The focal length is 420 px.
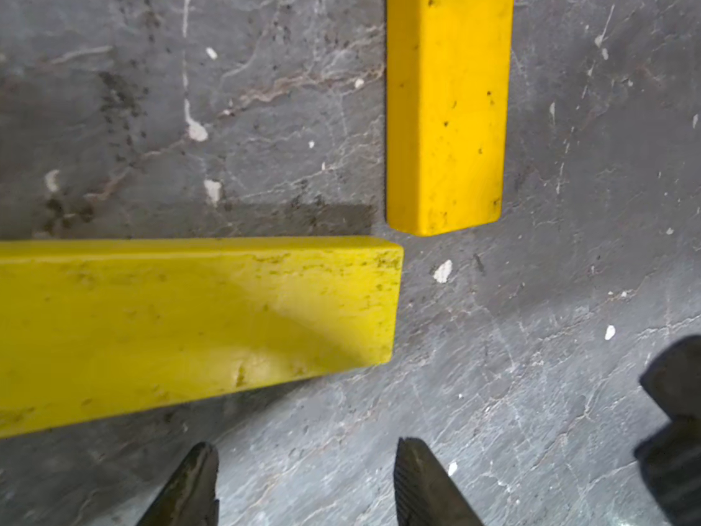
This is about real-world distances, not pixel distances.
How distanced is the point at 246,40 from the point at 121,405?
0.235 ft

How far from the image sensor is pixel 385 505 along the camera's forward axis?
142mm

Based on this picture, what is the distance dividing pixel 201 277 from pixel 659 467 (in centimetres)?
8.5

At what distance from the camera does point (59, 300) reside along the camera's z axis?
0.209 feet

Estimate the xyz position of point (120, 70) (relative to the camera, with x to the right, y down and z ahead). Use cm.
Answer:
(-4.3, -3.4, 7.3)

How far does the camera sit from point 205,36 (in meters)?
0.079

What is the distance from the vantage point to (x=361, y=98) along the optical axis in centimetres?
10.2

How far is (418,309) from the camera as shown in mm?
131

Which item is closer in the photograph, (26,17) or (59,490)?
(26,17)

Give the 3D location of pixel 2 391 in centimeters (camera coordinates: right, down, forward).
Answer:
(-5.5, 1.9, 6.2)

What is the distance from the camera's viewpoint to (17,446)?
0.078 meters

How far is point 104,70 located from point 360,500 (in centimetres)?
13.0

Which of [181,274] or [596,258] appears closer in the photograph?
[181,274]

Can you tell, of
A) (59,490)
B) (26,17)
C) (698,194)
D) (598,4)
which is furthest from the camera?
(698,194)

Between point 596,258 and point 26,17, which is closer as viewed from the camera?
point 26,17

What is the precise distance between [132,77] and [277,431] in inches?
3.43

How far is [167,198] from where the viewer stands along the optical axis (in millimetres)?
83

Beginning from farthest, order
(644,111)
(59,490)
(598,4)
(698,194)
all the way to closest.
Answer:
(698,194) → (644,111) → (598,4) → (59,490)

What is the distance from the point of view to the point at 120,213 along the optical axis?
78 mm

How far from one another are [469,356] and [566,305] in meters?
0.054

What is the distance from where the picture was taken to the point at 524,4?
12.6 centimetres

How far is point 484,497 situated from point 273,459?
10.1 cm

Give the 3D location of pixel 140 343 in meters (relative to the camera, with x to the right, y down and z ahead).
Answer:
(-0.038, 0.013, 0.072)
